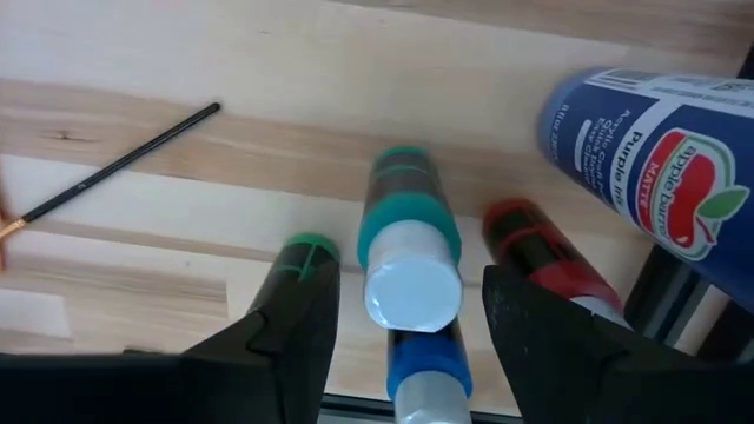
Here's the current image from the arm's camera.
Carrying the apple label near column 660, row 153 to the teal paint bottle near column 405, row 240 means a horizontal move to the left in the frame.
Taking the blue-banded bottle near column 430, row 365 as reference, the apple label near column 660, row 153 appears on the right side in the photo.
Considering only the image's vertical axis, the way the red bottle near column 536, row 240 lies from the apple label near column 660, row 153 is down.
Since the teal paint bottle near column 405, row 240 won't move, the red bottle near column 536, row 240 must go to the left in the image to meet it.
